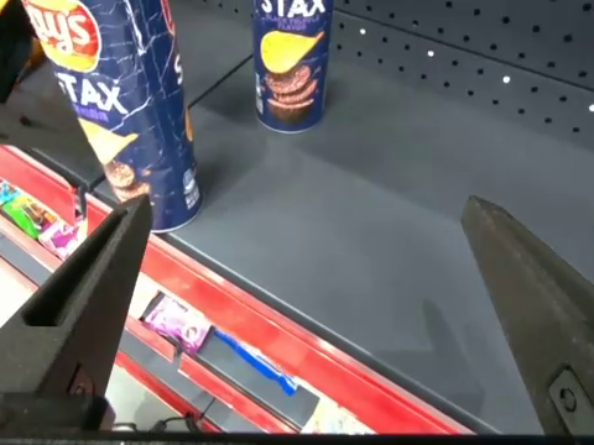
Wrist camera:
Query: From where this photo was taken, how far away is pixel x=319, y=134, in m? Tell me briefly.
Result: The depth of pixel x=319, y=134 is 0.39 m.
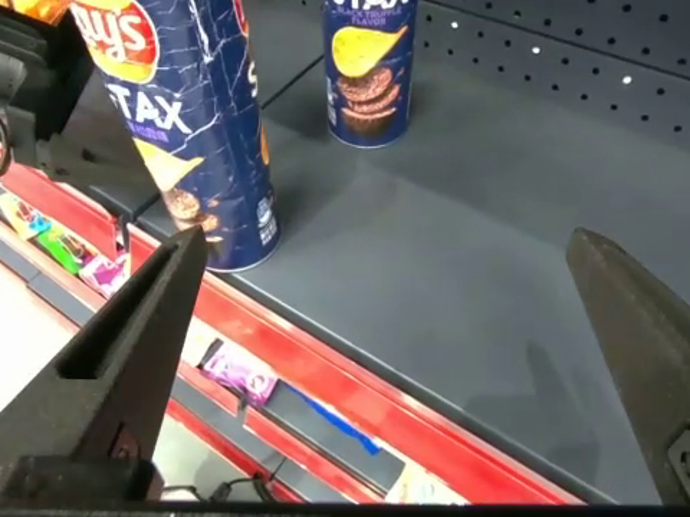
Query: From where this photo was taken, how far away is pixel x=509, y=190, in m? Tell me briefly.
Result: The depth of pixel x=509, y=190 is 0.35 m.
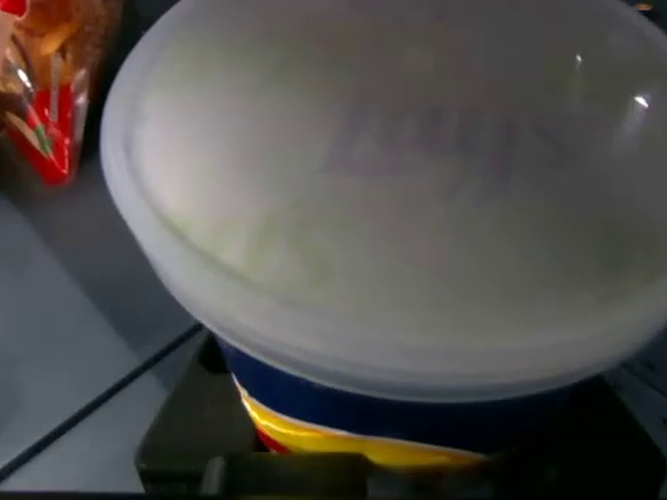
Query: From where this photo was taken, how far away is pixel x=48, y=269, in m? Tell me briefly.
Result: The depth of pixel x=48, y=269 is 0.30 m.
